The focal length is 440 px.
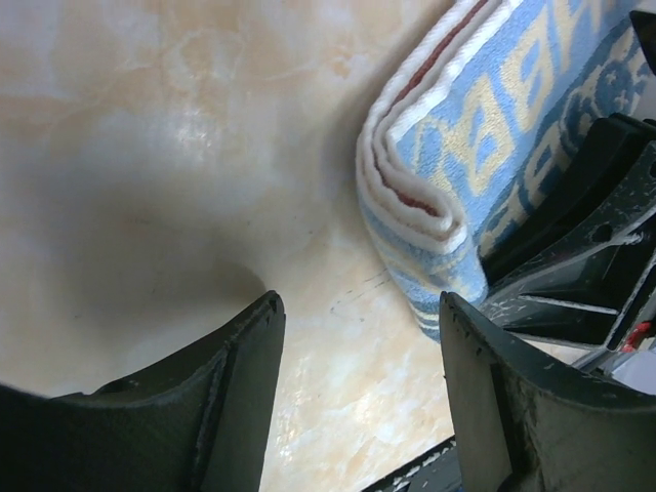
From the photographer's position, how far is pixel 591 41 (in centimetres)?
19.5

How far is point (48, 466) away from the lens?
0.044 metres

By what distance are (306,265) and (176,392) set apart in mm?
93

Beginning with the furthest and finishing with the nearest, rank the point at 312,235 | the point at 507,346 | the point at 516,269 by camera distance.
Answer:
the point at 516,269, the point at 312,235, the point at 507,346

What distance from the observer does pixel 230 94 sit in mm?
119

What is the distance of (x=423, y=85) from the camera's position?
0.150 metres

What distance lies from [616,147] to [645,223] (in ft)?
0.119

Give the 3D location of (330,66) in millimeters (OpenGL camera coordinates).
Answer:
(1, 55, -135)

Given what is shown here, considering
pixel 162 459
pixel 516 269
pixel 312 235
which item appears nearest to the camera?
pixel 162 459

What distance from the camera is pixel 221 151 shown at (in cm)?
12.4

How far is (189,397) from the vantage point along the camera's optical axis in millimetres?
69

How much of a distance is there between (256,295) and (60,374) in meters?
0.058

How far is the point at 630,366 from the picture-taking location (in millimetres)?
735

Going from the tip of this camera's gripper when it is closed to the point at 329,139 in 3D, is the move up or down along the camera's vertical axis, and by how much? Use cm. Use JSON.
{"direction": "up", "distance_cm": 5.4}

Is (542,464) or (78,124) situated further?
(78,124)

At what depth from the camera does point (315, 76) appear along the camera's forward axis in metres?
0.133

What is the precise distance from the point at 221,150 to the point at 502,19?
4.39 inches

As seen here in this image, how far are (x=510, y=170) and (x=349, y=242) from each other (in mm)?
82

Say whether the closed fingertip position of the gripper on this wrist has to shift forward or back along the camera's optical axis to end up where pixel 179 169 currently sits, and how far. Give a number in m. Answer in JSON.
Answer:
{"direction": "back", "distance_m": 0.030}

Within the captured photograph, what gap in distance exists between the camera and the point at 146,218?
118mm

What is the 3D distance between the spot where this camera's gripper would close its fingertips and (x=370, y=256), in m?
0.036

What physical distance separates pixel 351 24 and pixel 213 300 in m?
0.095

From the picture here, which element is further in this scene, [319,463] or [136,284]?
[319,463]

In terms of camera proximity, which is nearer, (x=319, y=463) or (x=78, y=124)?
(x=78, y=124)

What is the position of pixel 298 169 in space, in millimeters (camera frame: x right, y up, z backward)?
(-9, 24, -142)

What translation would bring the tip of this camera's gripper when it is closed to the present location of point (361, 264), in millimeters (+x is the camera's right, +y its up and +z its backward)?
(2, 12, -30)

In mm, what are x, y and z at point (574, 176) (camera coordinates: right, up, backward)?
(117, 33, -200)
